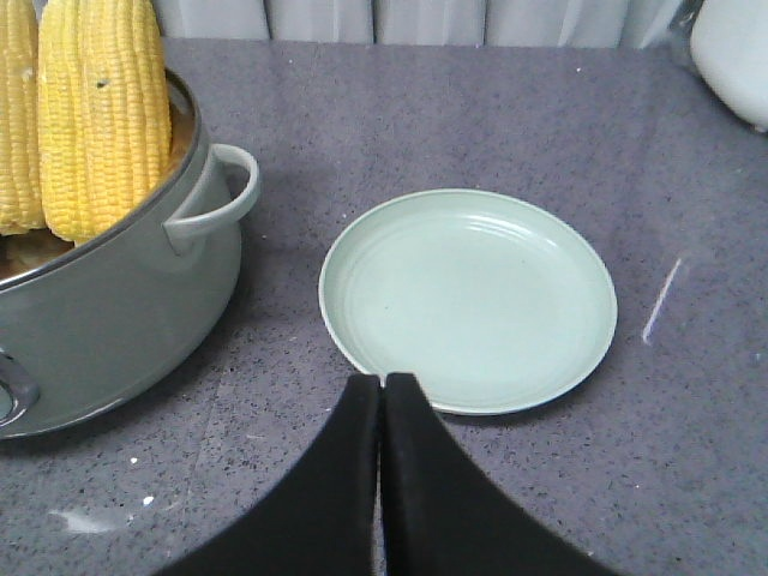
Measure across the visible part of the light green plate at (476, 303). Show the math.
True size ≈ 19.1 cm
Edge pixels: (341, 235), (596, 363)
Apparent size = √((596 - 341)² + (363 - 235)²) = 285 px
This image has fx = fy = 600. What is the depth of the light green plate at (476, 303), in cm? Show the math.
Depth = focal length × true size / apparent size = 600 × 19.1 / 285 = 40.2 cm
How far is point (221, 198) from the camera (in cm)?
35.4
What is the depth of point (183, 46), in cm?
70.0
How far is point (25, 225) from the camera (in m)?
0.375
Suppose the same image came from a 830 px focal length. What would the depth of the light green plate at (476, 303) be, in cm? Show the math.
Depth = focal length × true size / apparent size = 830 × 19.1 / 285 = 55.6 cm
